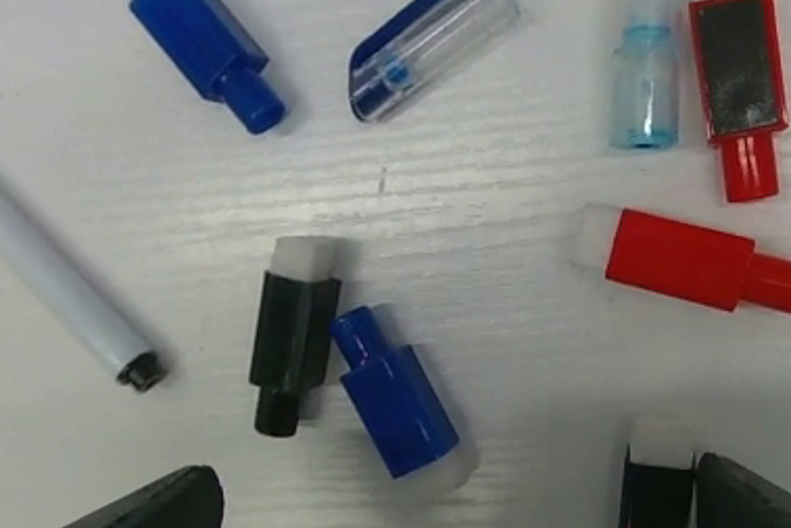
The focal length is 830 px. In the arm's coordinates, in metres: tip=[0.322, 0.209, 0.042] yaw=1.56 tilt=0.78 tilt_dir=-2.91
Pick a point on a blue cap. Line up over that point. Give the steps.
Blue cap: at (403, 416)
Where the gripper would land: (480, 459)
Error right in the picture ≈ -0.012 m
Error up in the picture ≈ 0.010 m
Picture right, in the arm's axes = (cos(yaw), sin(yaw)) = (cos(1.56), sin(1.56)) = (0.011, 1.000)
Picture up, in the arm's axes = (-sin(yaw), cos(yaw)) = (-1.000, 0.011)
Move = error right × picture right + error up × picture up = -0.012 × (0.011, 1.000) + 0.010 × (-1.000, 0.011) = (-0.010, -0.012) m
New position = tip + move = (0.322, 0.209) + (-0.010, -0.012) = (0.312, 0.197) m
Length of the move = √((-0.010)² + (-0.012)²) = 0.016 m
Already lined up (within 0.02 m)? 0.016 < 0.02, so yes
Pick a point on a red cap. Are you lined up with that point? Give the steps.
Red cap: at (752, 180)
Where the gripper would land: (480, 459)
Error right in the picture ≈ 0.050 m
Error up in the picture ≈ 0.053 m
Picture right, in the arm's axes = (cos(yaw), sin(yaw)) = (cos(1.56), sin(1.56)) = (0.011, 1.000)
Picture up, in the arm's axes = (-sin(yaw), cos(yaw)) = (-1.000, 0.011)
Move = error right × picture right + error up × picture up = 0.050 × (0.011, 1.000) + 0.053 × (-1.000, 0.011) = (-0.052, 0.051) m
New position = tip + move = (0.322, 0.209) + (-0.052, 0.051) = (0.270, 0.260) m
Length of the move = √((-0.052)² + 0.051²) = 0.073 m
Lined up (within 0.02 m)? 0.073 ≥ 0.02, so no
